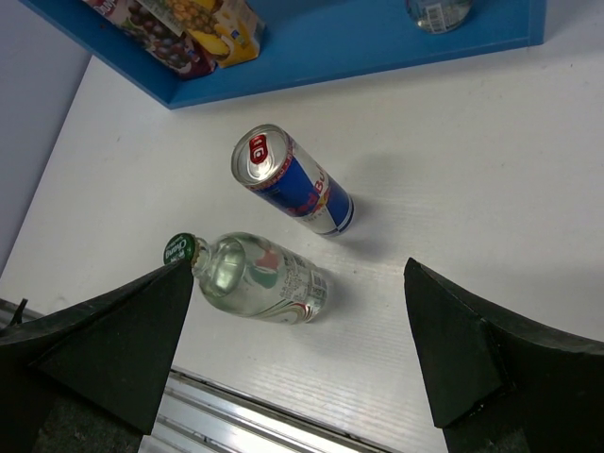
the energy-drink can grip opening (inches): 1.9
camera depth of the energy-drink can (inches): 11.1
